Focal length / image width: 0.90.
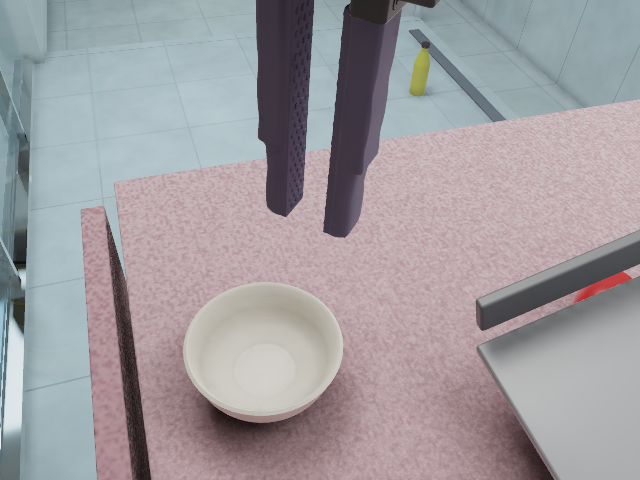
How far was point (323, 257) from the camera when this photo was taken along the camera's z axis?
18.48 inches

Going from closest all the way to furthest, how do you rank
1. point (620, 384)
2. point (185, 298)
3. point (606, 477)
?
point (606, 477) < point (620, 384) < point (185, 298)

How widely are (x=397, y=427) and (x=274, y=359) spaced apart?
92mm

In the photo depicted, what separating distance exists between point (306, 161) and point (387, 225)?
0.368 feet

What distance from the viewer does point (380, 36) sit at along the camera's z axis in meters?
0.18

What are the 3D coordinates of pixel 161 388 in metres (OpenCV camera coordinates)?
(-0.104, 0.098, 0.379)

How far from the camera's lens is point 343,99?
0.20 metres

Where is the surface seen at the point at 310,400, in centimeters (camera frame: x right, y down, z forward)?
(-0.6, 9.4, 33.6)

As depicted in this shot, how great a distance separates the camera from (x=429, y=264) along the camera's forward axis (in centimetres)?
47.0

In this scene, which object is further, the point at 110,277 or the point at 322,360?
the point at 110,277

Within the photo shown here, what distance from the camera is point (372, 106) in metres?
0.20

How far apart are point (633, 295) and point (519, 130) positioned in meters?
0.30

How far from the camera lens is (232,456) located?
0.35 meters

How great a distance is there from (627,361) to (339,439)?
176mm

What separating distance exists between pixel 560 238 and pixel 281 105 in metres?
0.36

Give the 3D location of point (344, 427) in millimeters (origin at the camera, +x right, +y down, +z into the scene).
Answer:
(16, 119, 366)

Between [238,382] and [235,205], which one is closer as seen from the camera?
[238,382]

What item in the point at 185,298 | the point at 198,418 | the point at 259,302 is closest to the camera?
the point at 198,418

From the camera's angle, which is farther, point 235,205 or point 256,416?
point 235,205

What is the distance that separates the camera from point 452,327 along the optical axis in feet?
1.40

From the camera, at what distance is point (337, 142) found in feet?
0.71

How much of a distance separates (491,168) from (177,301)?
0.33 meters

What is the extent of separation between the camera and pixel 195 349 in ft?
1.20
